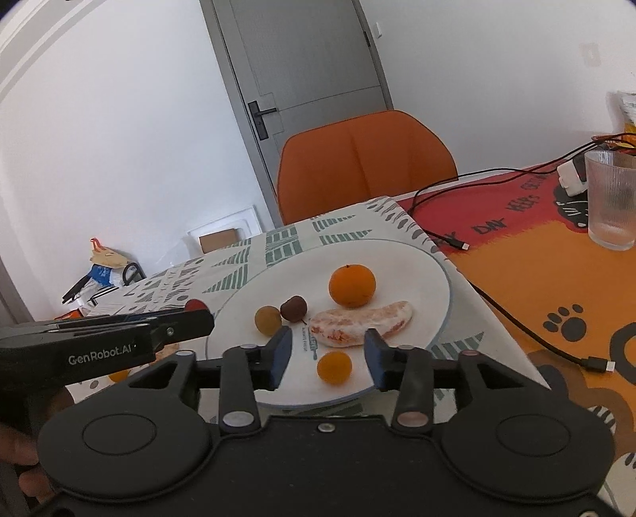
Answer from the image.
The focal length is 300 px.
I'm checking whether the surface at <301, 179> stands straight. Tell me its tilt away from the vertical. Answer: roughly 28°
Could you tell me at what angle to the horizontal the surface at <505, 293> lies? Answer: roughly 0°
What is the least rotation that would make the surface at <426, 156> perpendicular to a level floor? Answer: roughly 25°
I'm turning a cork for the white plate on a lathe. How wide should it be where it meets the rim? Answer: roughly 7in
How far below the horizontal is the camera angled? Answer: roughly 26°
